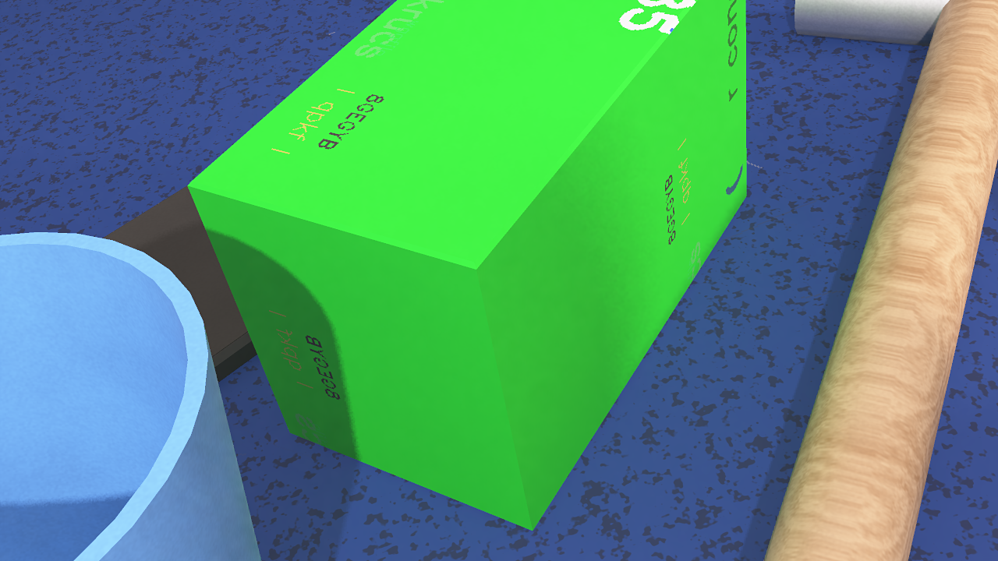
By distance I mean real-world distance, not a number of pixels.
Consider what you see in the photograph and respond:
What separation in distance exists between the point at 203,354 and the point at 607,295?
10.8 centimetres

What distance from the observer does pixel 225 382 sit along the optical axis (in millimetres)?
296

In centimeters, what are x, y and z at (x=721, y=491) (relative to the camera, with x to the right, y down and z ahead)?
(4.8, 4.6, 24.8)

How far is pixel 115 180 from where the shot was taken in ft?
1.22

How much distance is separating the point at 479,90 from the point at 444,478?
84 millimetres

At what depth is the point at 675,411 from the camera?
0.27m

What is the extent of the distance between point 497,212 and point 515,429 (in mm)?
47

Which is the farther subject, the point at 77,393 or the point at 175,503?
the point at 77,393

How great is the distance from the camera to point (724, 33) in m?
0.27

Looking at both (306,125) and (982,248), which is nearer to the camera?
(306,125)

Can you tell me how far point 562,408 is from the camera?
0.24 m

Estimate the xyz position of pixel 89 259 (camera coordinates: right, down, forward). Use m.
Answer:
(-0.068, -0.003, 0.189)

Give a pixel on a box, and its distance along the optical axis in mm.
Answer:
(482, 228), 203 mm

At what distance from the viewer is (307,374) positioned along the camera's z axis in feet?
0.83

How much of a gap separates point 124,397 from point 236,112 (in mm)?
202

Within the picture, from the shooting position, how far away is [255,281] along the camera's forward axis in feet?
0.78

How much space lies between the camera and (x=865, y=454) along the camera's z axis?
219 millimetres

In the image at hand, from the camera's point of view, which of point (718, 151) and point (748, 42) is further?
point (748, 42)
